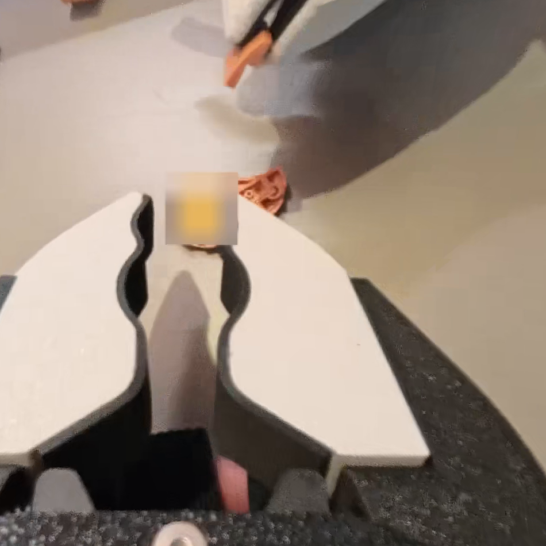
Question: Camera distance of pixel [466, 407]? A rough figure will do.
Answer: Around 8 centimeters.

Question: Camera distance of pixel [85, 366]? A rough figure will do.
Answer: Around 7 centimeters.

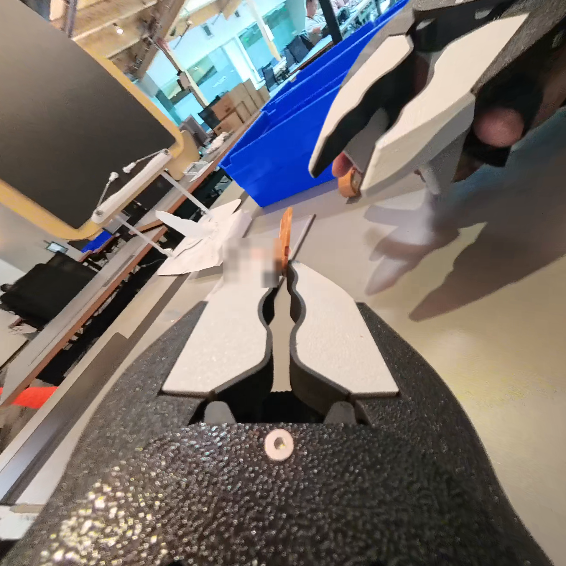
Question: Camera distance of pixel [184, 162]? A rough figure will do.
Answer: Around 188 centimeters.

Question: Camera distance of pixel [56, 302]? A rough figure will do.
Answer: Around 205 centimeters.

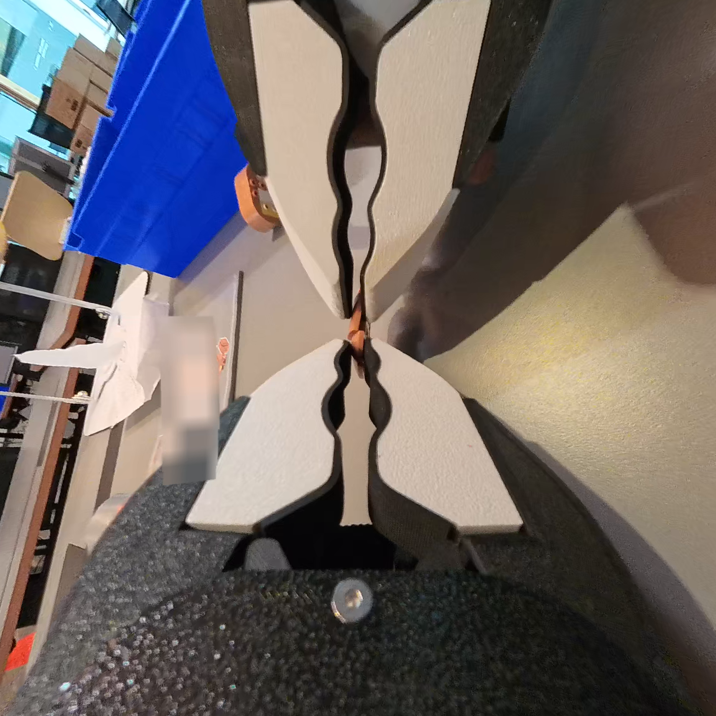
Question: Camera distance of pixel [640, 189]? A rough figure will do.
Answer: Around 12 centimeters.

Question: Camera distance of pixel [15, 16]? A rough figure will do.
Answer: Around 471 centimeters.

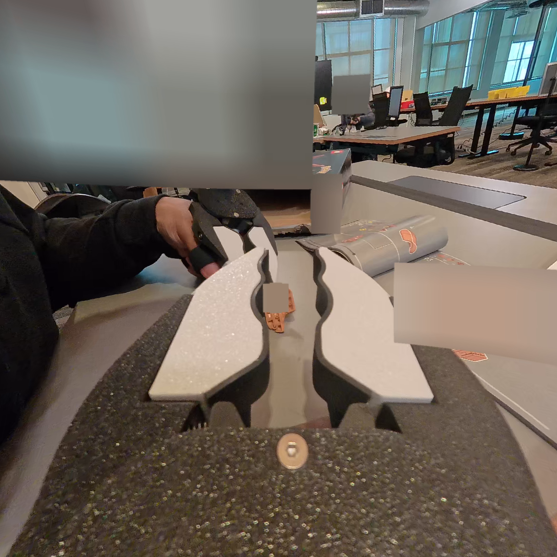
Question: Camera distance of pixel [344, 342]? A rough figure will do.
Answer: Around 8 centimeters.

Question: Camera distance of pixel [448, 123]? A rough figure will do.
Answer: Around 247 centimeters.

